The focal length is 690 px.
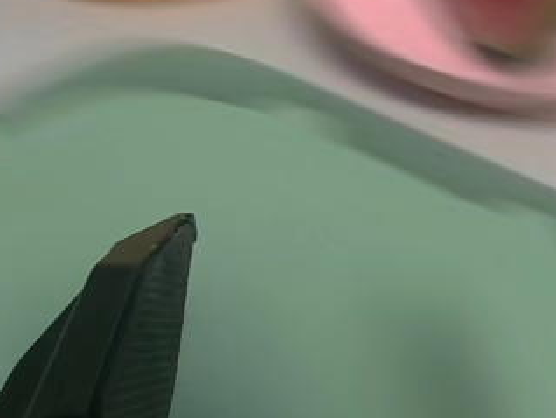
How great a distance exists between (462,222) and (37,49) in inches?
8.38

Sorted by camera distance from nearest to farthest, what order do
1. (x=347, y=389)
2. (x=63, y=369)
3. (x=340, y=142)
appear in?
1. (x=63, y=369)
2. (x=347, y=389)
3. (x=340, y=142)

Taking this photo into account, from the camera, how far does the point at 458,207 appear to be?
23.9 centimetres

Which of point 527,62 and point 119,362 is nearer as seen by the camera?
point 119,362

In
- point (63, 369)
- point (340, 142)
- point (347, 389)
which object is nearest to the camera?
point (63, 369)

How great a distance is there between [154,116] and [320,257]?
0.329 feet

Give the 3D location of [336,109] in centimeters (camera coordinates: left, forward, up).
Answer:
(-2.4, 27.9, 4.1)

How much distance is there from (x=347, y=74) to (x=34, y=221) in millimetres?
138

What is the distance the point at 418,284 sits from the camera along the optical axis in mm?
220

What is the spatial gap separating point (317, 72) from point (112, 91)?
3.45 inches

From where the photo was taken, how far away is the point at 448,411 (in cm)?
19.2

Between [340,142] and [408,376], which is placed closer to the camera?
[408,376]

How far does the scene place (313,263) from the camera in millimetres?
230

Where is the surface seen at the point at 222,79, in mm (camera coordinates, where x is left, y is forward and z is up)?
(23, 300, 56)

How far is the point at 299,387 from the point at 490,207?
93mm

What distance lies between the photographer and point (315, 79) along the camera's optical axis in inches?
11.59

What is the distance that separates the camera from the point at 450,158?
255 millimetres

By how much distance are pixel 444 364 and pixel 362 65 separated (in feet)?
0.478

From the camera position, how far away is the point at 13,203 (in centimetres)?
26.1

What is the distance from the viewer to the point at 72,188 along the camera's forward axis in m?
0.263

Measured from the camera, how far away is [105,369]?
8.6 cm

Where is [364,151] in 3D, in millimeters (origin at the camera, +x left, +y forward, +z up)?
(-33, 262, 22)

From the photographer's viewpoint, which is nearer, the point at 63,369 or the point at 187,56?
the point at 63,369
